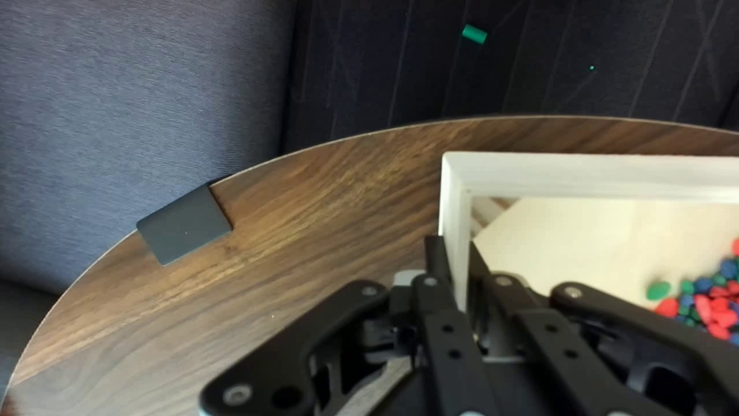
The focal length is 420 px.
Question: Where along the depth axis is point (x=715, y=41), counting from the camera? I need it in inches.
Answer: 39.5 inches.

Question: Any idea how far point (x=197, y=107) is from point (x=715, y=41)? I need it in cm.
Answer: 119.5 centimetres.

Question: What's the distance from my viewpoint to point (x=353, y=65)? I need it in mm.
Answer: 1196 millimetres.

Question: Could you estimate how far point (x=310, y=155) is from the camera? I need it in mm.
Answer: 212 millimetres.

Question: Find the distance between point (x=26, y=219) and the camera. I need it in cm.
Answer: 101.0 centimetres.

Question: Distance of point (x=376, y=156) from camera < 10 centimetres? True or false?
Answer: False.

